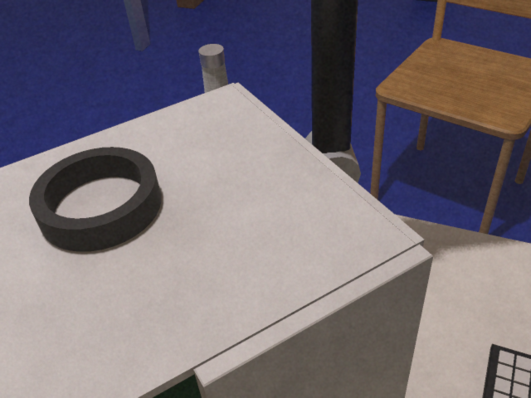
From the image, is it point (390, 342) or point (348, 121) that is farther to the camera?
point (348, 121)

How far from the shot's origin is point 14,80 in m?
2.809

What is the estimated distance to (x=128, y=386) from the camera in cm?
33.0

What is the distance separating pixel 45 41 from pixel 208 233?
3.095 meters

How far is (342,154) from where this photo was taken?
670 millimetres

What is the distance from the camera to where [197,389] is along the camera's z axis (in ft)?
2.066

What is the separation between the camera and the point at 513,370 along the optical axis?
0.644 metres

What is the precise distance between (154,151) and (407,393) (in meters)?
0.406

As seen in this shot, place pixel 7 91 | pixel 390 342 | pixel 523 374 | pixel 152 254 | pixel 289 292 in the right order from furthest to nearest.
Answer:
pixel 7 91
pixel 523 374
pixel 390 342
pixel 152 254
pixel 289 292

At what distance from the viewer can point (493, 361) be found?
65.4cm

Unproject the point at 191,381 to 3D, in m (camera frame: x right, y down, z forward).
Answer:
(-0.086, 0.210, 0.638)

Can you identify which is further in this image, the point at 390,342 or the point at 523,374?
the point at 523,374

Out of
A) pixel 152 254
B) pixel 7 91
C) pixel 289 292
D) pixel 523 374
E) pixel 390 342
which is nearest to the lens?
pixel 289 292

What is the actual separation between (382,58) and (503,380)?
228.8cm

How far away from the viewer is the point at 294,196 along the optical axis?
1.461 feet

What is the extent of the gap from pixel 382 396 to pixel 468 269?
0.343m

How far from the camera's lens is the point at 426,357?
679 millimetres

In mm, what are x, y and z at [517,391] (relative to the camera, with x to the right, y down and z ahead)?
(283, 216, 621)

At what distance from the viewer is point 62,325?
1.204ft

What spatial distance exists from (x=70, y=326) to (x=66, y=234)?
7.2 centimetres

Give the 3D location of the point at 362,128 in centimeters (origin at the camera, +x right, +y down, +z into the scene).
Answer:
(40.1, -29.4, 229.7)

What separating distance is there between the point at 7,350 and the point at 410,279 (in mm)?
274

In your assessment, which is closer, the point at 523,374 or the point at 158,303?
the point at 158,303
